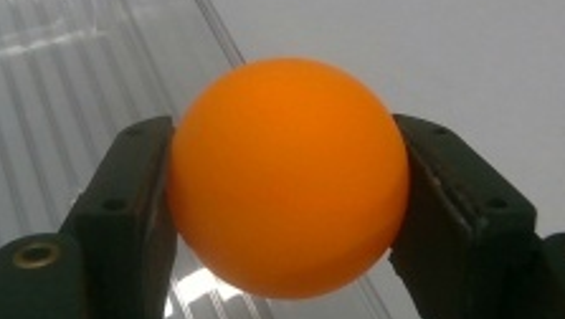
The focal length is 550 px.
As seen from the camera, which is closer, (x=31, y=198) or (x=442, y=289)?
(x=442, y=289)

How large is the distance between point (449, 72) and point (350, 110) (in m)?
0.197

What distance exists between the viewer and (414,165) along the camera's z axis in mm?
77

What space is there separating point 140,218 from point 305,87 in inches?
1.09

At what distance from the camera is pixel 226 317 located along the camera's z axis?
0.186 meters

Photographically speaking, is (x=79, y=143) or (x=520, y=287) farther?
(x=79, y=143)

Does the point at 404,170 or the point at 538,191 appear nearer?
the point at 404,170

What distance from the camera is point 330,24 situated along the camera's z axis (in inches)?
10.02

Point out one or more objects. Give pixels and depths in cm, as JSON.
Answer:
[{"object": "orange ball", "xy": [287, 178], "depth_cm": 6.6}]

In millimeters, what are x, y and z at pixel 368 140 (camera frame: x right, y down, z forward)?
(11, -3, 71)

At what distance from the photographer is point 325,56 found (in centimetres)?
24.5

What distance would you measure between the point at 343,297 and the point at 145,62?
0.399ft

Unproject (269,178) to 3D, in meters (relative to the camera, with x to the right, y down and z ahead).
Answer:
(-0.002, 0.002, 0.067)

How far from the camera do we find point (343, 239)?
0.229ft

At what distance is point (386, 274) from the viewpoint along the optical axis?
0.669 feet

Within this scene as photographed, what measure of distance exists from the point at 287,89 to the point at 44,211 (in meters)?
0.148

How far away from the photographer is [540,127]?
0.251 metres

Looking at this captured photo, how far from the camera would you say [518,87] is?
0.259 m
